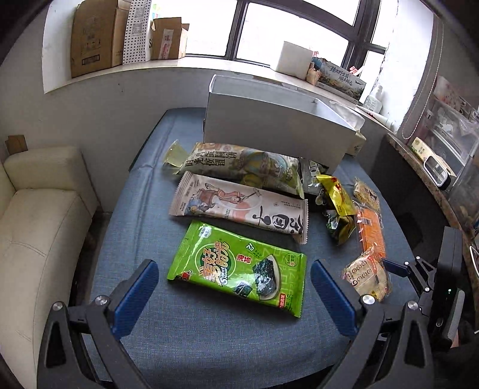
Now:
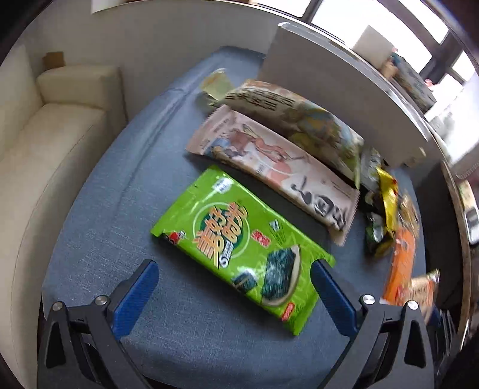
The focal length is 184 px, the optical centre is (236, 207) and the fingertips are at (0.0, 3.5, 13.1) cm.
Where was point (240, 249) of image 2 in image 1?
[232, 269]
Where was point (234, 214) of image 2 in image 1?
[220, 248]
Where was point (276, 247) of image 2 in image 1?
[256, 261]
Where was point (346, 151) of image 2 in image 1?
[285, 176]
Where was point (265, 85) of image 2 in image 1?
[212, 146]
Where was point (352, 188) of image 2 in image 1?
[300, 200]
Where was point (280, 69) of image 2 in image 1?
[220, 127]
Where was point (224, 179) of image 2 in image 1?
[205, 227]
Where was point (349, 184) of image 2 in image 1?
[296, 198]
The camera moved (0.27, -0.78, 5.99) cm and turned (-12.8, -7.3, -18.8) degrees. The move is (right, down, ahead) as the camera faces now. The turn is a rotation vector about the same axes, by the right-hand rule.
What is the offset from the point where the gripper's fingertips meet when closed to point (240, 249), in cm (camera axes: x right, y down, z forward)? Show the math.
Match in image 1: (232, 269)
Lens distortion: too large to triangulate
Depth by eye ≈ 12.8 cm
Right of the camera = (x - centre x) · depth / focal length = (240 - 236) · 12.8 / 184 = 0.3 cm
Down from the camera = (y - centre y) · depth / focal length = (249 - 207) · 12.8 / 184 = 2.9 cm
Offset = (right, down, depth) - fingertips = (0.3, 2.9, 12.8) - (0.0, 3.5, 13.1) = (0.3, -0.6, -0.3) cm
Between the fingers? yes
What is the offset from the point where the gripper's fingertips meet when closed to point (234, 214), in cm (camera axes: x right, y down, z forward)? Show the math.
Match in image 1: (220, 248)
Lens distortion: too large to triangulate
Depth by eye ≈ 13.9 cm
Right of the camera = (x - centre x) · depth / focal length = (234 - 236) · 13.9 / 184 = -0.2 cm
Down from the camera = (y - centre y) · depth / focal length = (214 - 207) · 13.9 / 184 = 0.5 cm
Offset = (right, down, depth) - fingertips = (-0.2, 0.5, 13.9) - (0.0, 3.5, 13.1) = (-0.2, -3.0, 0.8) cm
Between the fingers? no
